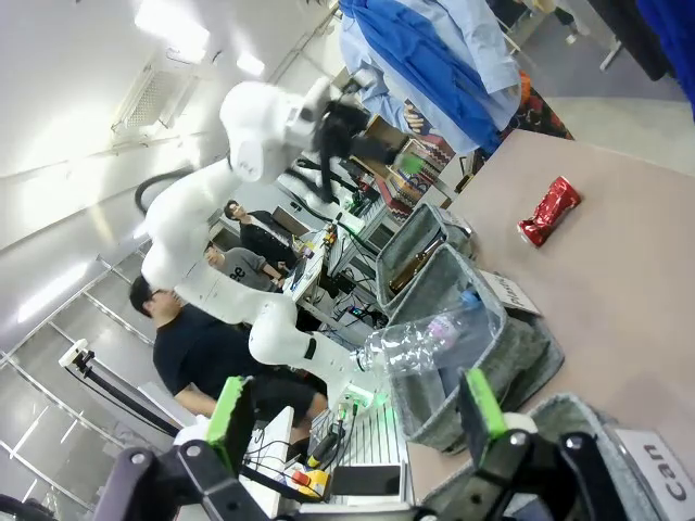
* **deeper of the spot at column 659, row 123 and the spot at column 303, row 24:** the spot at column 303, row 24
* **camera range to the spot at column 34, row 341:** 2.5 metres
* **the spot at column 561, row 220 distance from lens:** 0.6 metres
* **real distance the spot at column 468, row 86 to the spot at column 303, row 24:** 4.3 metres
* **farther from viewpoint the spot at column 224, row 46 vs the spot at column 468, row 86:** the spot at column 224, row 46
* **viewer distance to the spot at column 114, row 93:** 2.3 metres
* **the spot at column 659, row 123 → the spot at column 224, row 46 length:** 3.6 metres
